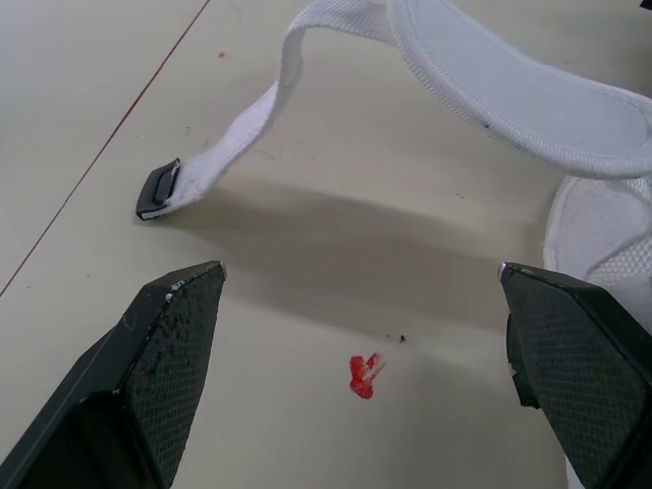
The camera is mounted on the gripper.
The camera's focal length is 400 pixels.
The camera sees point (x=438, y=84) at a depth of 8.7 centimeters.
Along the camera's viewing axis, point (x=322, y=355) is 12.6 centimeters out.
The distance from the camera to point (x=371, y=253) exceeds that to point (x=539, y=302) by 6.1 centimeters.
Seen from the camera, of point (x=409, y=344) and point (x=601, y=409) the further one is point (x=409, y=344).
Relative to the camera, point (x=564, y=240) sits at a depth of 13.1 centimeters.
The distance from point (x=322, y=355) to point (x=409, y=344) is 2.7 centimeters.
